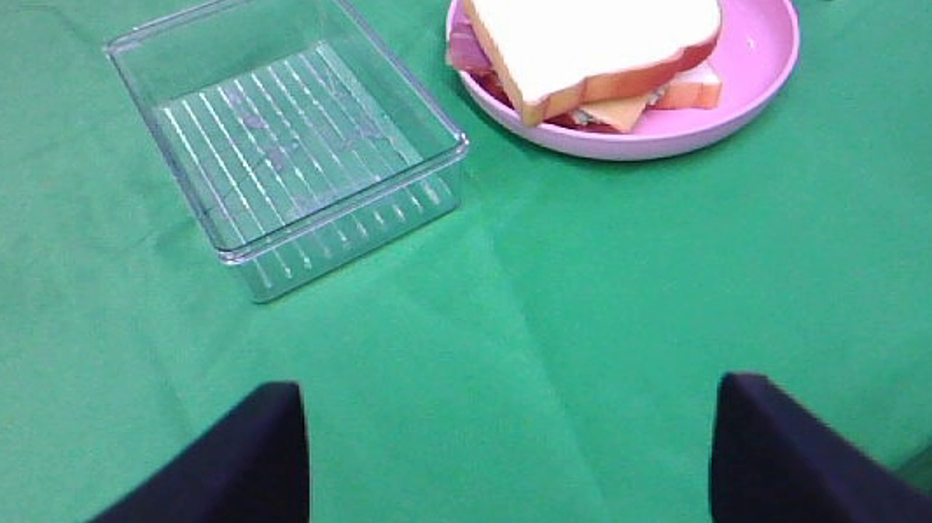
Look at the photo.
Input: What is the distance between the camera and the bread at pixel [600, 27]?
Output: Roughly 48.8cm.
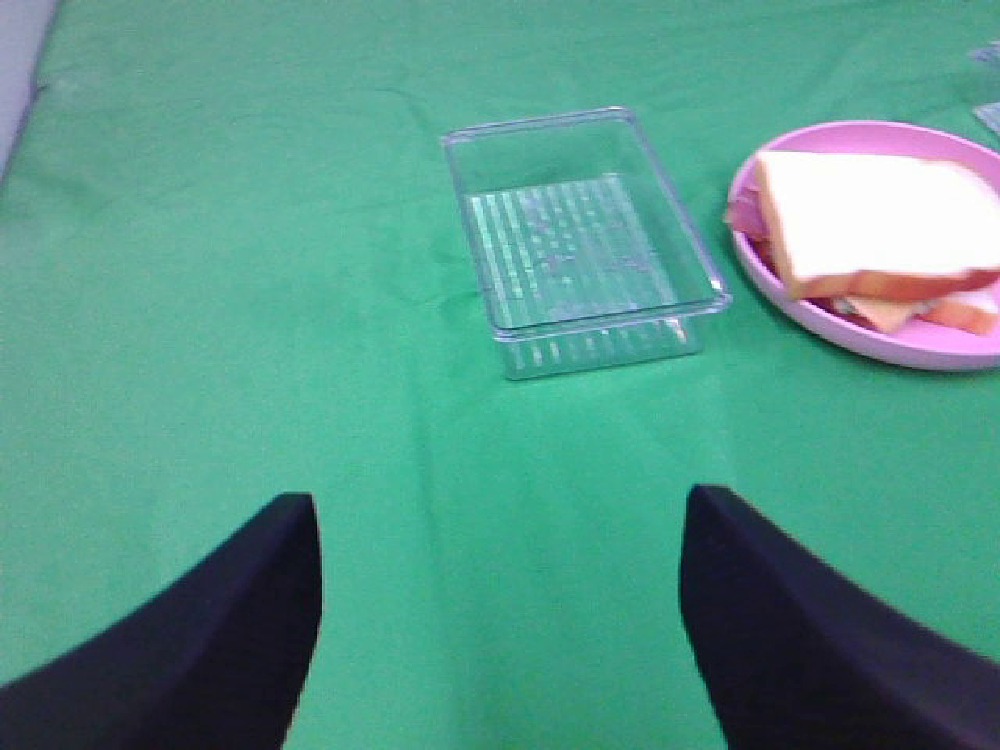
Input: What is the distance between the camera and the bread at pixel [863, 225]?
Output: Roughly 45.1cm.
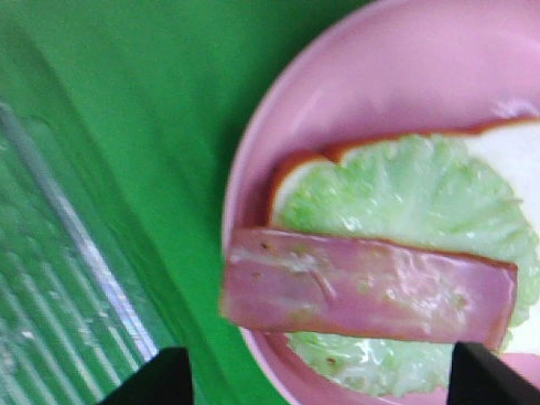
Input: What is the distance between the camera and the pink plate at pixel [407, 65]?
Output: Roughly 23.2cm.
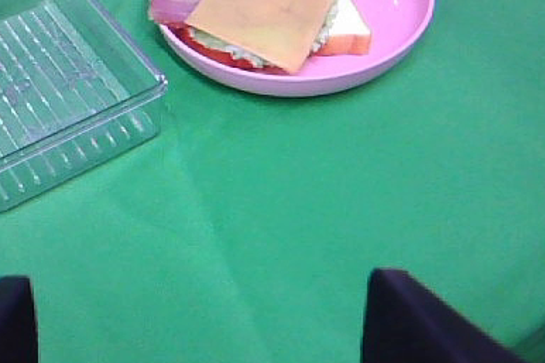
Input: What is the distance between the camera and the yellow cheese square?
Output: Roughly 49.7cm.
